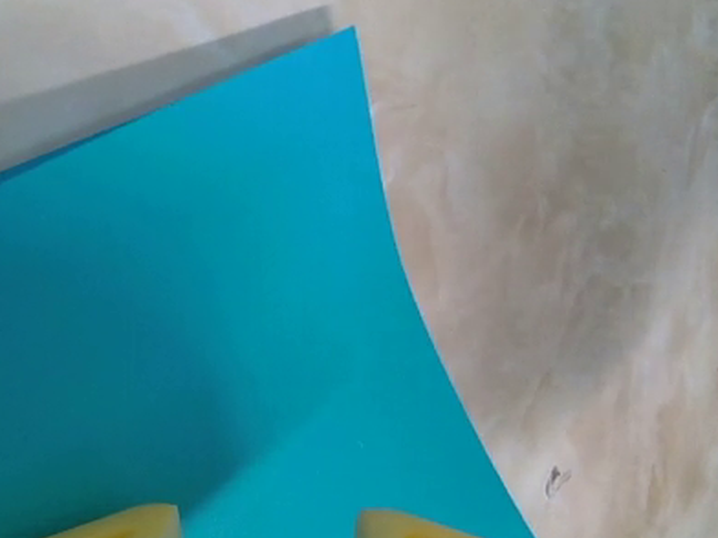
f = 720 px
what depth is point (303, 167) at
(Unit: centimeters)
11.0 centimetres
Between point (374, 24) and point (480, 110), what's closest to the camera?
point (374, 24)
Say which is more distant from the camera: point (65, 81) or point (497, 385).
point (497, 385)
How much farther than point (422, 180) is point (645, 105) from the camera in centimeters?
8.5 centimetres
Point (65, 81) is how far from point (374, 24) in centimeters?
6.0 centimetres
dist point (645, 105) to point (303, 167) in centimeters?
14.9 centimetres
